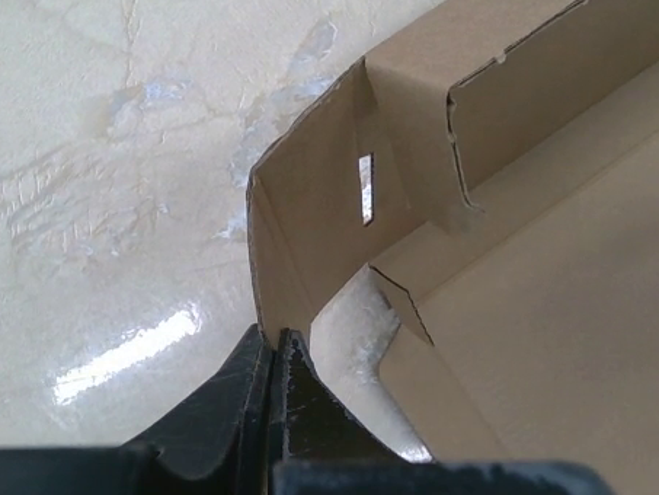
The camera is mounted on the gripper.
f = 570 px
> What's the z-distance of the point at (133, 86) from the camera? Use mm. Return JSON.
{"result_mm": 269}
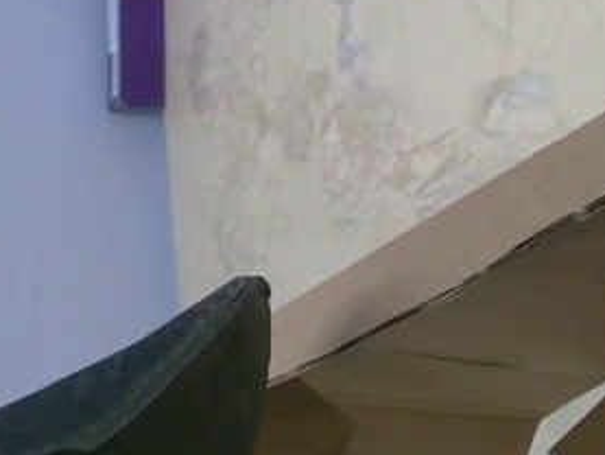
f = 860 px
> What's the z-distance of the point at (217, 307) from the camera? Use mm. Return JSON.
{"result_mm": 131}
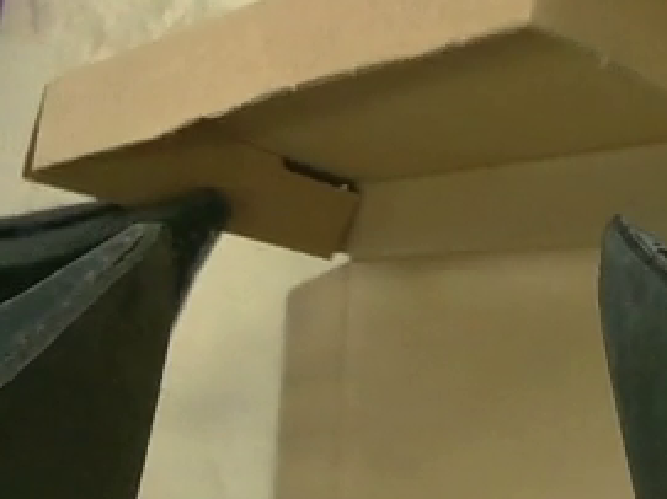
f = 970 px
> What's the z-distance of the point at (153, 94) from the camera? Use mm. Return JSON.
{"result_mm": 245}
